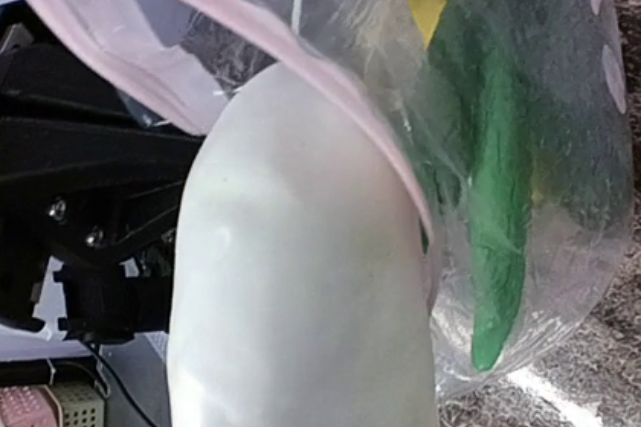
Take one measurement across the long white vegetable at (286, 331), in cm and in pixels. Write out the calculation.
Physical span ≈ 4.7 cm
Edges: (169, 340), (428, 321)
Span in pixels = √((428 − 169)² + (340 − 321)²) = 260 px
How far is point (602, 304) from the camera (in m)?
0.26
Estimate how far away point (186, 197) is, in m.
0.10
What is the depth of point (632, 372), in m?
0.24
